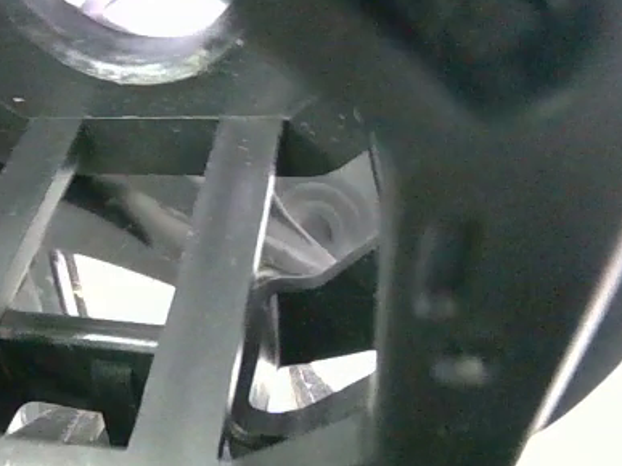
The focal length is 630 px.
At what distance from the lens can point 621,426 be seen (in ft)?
0.987

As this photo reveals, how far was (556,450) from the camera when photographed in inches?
12.14

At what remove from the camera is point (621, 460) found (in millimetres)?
297

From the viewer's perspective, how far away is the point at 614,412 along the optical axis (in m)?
0.303
